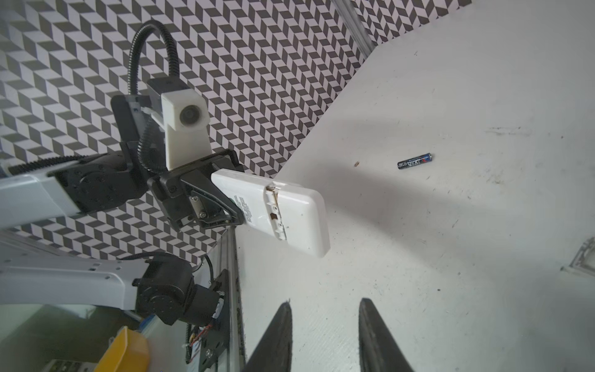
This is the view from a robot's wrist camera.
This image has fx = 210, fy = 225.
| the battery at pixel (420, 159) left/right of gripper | right |
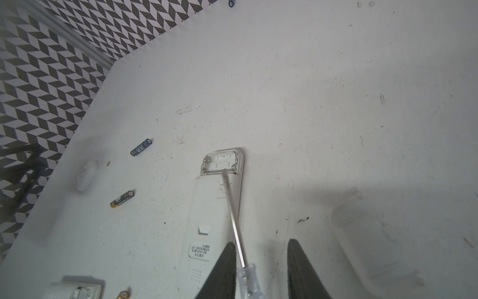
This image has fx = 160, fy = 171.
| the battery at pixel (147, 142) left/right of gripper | left |
